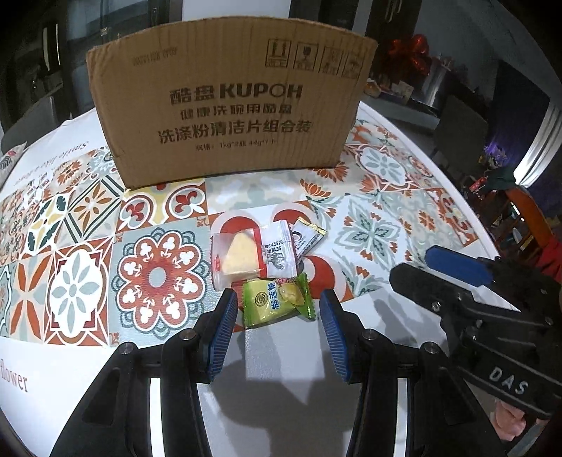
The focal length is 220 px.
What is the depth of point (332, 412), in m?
0.101
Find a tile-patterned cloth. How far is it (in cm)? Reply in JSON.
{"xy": [102, 262], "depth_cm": 13.7}
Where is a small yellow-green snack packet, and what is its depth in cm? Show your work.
Position in the image: (268, 300)
Opposite edges: (243, 304), (310, 295)
Span in the image = √((310 − 243)² + (304 − 295)²) = 68 px
Physical span ≈ 4.4 cm
Depth = focal length × physical span ÷ span in the image = 220 × 4.4 ÷ 68 = 14.2 cm
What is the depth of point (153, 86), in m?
0.107
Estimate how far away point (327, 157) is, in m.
0.215
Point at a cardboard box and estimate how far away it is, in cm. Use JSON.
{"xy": [203, 97], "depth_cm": 13.0}
